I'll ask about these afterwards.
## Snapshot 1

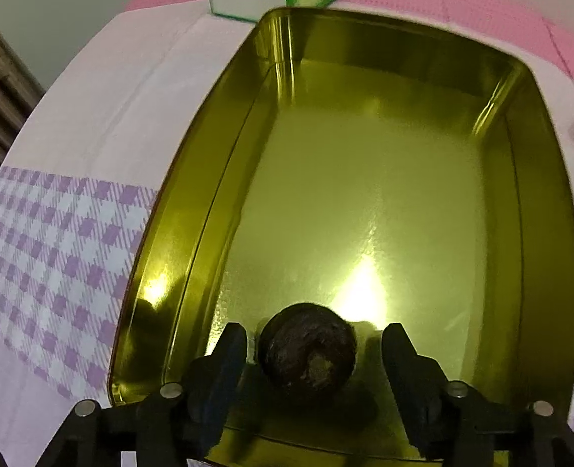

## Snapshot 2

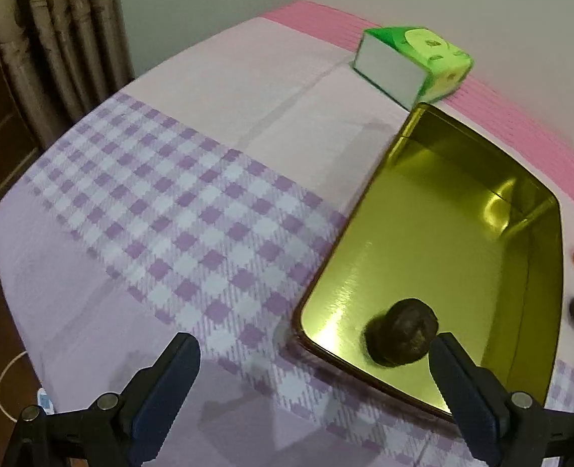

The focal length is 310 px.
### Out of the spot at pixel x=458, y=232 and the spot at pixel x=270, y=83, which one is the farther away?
the spot at pixel x=270, y=83

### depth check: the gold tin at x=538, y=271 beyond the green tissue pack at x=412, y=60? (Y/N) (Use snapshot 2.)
N

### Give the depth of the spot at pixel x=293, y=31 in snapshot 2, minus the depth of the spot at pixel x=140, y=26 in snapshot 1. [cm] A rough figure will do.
11 cm

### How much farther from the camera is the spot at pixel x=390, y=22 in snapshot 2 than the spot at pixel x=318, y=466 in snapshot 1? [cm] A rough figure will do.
33 cm

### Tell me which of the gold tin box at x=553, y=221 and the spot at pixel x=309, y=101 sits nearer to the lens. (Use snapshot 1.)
the gold tin box at x=553, y=221

